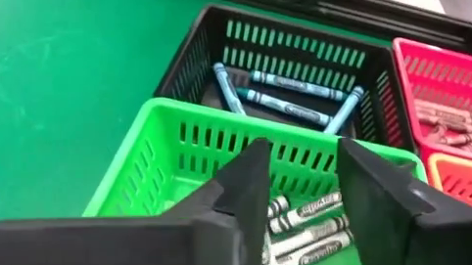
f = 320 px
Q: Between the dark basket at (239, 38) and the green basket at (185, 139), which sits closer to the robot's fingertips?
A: The green basket
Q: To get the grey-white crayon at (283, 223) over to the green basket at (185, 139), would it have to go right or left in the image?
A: Left
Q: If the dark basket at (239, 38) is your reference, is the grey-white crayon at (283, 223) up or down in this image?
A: Down
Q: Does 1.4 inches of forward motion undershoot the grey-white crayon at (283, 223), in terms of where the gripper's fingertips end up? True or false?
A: True
